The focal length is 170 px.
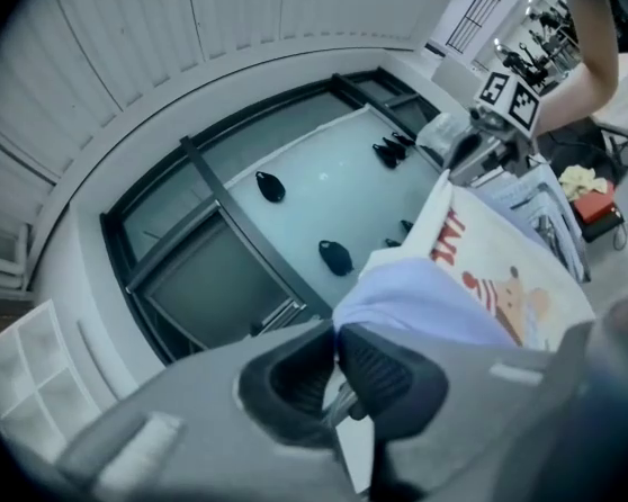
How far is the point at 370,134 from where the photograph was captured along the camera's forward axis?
4.260 feet

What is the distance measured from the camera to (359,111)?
1351 mm

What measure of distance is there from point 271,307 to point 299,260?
39.3 centimetres

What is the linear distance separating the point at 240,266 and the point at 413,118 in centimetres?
244.5

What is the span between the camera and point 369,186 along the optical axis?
1.177 metres

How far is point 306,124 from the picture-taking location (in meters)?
1.334

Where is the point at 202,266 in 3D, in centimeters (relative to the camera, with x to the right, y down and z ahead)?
(-71.8, 10.8, 100.5)

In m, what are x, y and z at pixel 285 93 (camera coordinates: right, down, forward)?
(-0.306, -1.477, 1.230)

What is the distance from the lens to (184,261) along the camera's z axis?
970mm

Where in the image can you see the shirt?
(491, 278)

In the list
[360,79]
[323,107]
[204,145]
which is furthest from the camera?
[360,79]

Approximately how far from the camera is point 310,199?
1.104 metres

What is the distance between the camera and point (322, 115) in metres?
1.383

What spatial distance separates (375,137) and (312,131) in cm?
58.6

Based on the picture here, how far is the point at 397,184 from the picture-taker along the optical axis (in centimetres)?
121.5

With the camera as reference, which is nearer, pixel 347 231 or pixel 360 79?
pixel 347 231

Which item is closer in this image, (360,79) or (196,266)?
(196,266)

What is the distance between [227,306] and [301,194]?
0.896m
